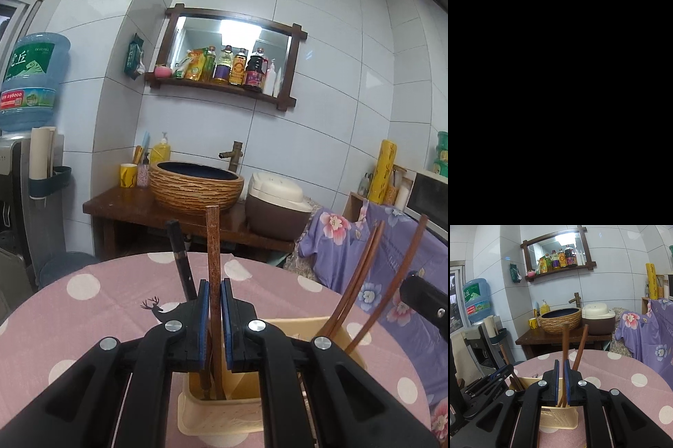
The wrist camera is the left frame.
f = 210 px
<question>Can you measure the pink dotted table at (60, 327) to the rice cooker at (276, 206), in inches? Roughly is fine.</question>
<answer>The real-world distance between the pink dotted table at (60, 327) and the rice cooker at (276, 206) is approximately 25 in.</answer>
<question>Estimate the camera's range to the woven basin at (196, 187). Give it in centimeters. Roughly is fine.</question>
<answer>In this image, the depth of the woven basin at (196, 187) is roughly 68 cm.</answer>
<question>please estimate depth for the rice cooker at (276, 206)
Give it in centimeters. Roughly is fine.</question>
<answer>The rice cooker at (276, 206) is at a depth of 64 cm.</answer>
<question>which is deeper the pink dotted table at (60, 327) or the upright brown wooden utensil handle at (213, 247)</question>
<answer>Of the pink dotted table at (60, 327) and the upright brown wooden utensil handle at (213, 247), the camera is farther from the pink dotted table.</answer>
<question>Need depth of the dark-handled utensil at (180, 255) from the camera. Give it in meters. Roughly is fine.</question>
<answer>From the viewpoint of this photo, the dark-handled utensil at (180, 255) is 0.13 m away.</answer>
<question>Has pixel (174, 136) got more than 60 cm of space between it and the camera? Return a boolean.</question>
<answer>true</answer>
